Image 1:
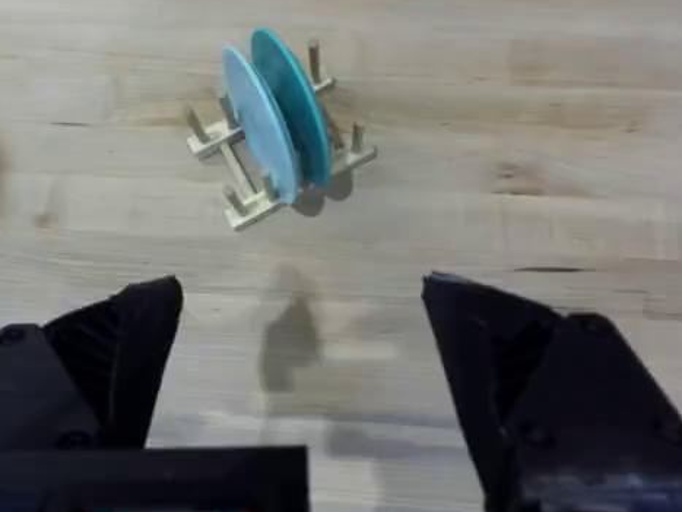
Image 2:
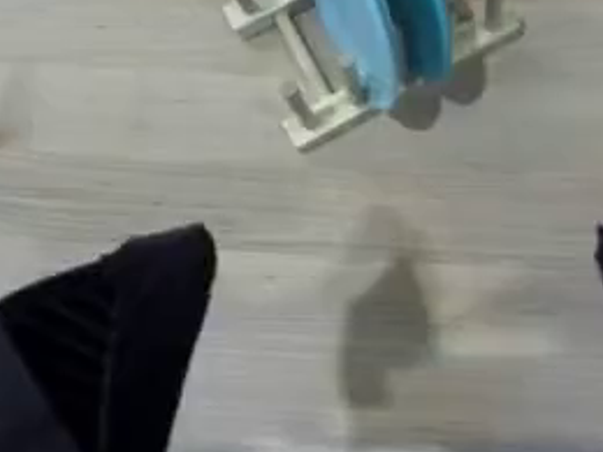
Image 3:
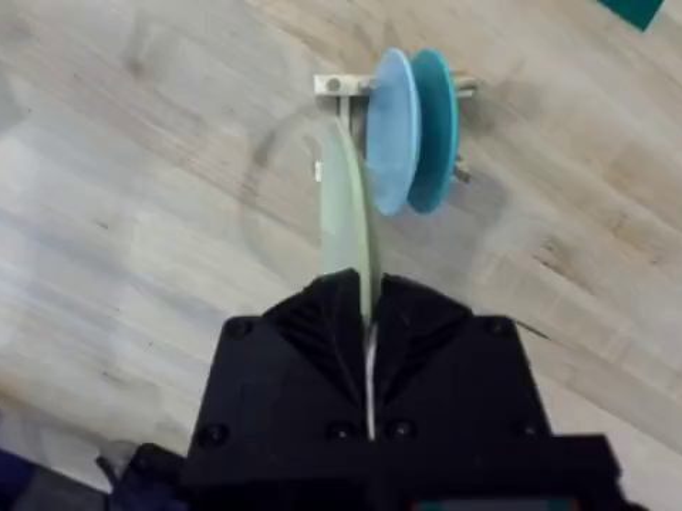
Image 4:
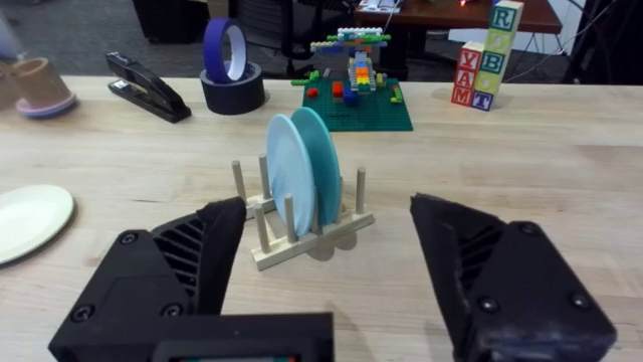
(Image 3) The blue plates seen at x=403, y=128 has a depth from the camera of 0.327 m.
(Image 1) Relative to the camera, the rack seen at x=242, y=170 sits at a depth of 0.423 m.
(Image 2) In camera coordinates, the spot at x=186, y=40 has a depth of 0.446 m.
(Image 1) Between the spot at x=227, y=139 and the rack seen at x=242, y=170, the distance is 0.027 m.
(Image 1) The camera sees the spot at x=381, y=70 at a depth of 0.443 m.
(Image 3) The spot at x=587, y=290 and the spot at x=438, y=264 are 0.145 m apart.
